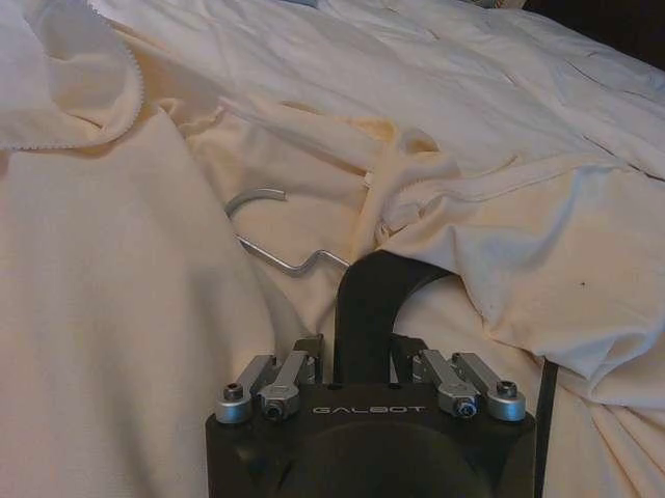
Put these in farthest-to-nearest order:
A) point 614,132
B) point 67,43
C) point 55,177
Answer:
point 614,132, point 67,43, point 55,177

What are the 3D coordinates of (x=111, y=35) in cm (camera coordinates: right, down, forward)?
(-14.2, -14.0, 25.9)

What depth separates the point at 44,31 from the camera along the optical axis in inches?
9.92

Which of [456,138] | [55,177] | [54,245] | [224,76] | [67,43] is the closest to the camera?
[54,245]

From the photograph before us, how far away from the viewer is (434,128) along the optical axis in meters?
0.509

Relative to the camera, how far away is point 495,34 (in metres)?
0.943

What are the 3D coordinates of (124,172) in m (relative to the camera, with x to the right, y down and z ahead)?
(-0.117, -0.046, 0.226)

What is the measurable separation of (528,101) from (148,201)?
703mm

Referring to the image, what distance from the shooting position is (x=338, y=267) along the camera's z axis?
0.248 meters

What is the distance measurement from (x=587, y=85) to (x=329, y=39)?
21.16 inches

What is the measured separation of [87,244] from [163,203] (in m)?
0.044

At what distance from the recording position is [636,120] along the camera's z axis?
2.309 ft

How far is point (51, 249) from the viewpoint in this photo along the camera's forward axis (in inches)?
6.79

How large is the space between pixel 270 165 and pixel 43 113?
14.8 centimetres

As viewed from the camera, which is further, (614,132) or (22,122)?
(614,132)

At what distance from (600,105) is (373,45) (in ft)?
1.407

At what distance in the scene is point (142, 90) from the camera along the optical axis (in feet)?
0.875

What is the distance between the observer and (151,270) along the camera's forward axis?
180mm

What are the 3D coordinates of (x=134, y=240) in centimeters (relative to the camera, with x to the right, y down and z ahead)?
(-9.2, -0.7, 18.9)

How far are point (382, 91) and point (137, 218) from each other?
0.416 m

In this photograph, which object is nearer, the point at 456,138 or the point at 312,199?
the point at 312,199

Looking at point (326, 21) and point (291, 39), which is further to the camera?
point (326, 21)

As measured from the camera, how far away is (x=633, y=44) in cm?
155.8
